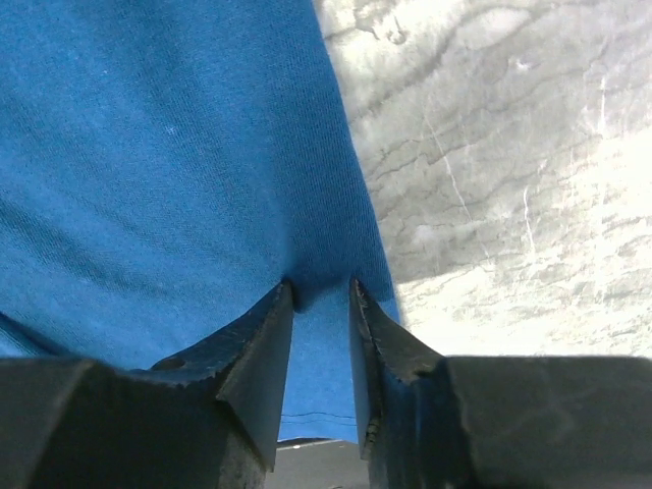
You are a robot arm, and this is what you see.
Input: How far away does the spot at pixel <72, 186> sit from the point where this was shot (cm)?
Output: 12.2 centimetres
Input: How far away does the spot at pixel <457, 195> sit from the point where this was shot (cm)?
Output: 12.6 centimetres
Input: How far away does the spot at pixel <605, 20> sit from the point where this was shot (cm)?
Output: 9.4 centimetres
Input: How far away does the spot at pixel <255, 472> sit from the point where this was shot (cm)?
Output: 8.8 centimetres
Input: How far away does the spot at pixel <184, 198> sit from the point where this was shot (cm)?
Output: 12.7 centimetres
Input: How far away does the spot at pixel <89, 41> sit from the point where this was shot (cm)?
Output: 9.6 centimetres
